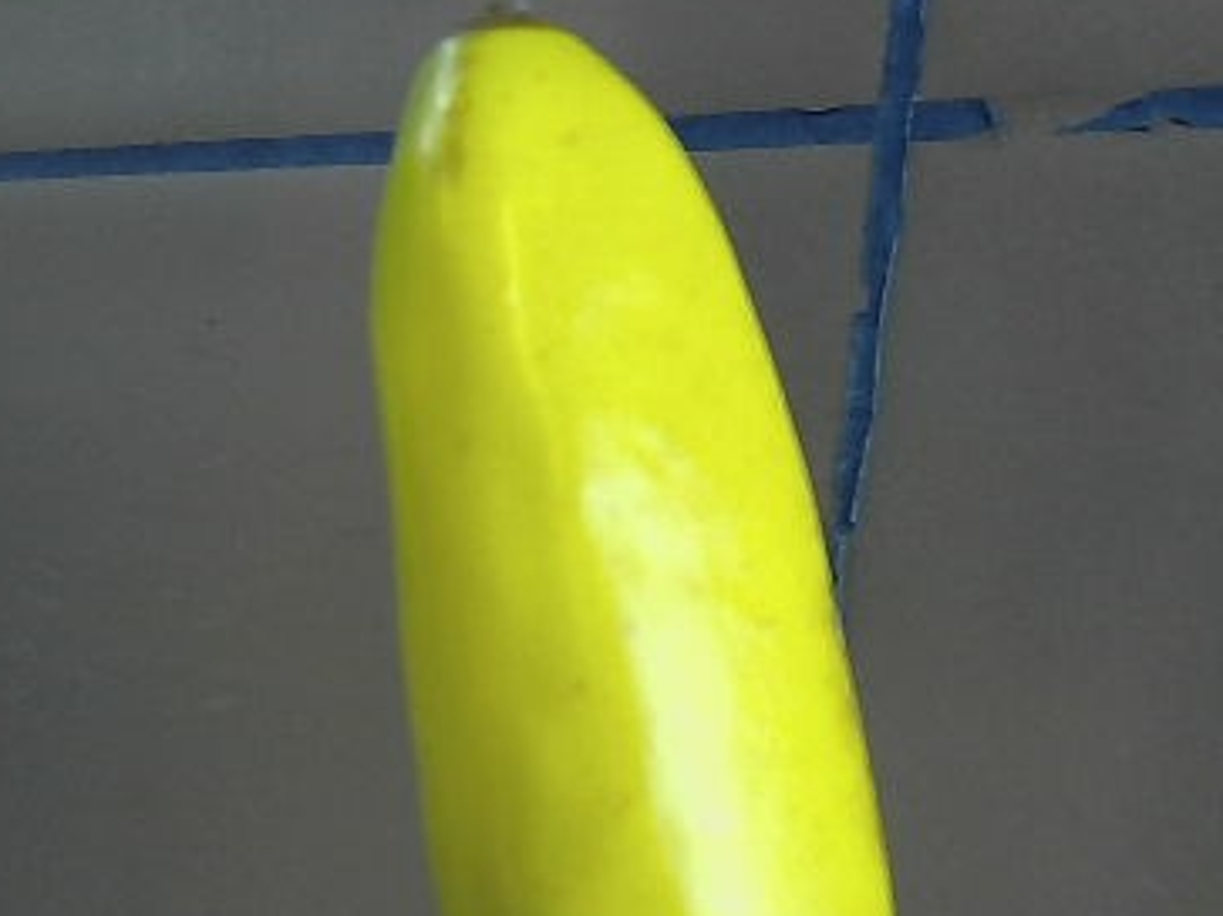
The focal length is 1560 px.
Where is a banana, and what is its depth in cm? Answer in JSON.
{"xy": [641, 769], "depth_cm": 11.1}
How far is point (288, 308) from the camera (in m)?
0.471
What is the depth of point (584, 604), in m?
0.112
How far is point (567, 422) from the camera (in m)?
0.114
